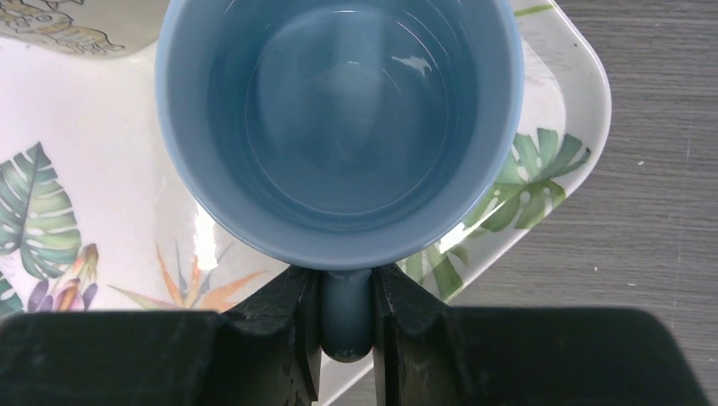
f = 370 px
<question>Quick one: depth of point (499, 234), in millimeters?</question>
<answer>Approx. 176 mm</answer>
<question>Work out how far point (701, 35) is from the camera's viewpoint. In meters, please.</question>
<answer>Approx. 0.171 m</answer>
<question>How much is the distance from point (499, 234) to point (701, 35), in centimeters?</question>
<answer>Approx. 13.2 cm</answer>
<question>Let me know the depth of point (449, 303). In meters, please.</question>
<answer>Approx. 0.194 m</answer>
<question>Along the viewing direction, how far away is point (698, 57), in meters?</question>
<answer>Approx. 0.172 m</answer>
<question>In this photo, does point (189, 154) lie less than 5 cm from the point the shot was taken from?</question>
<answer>No</answer>
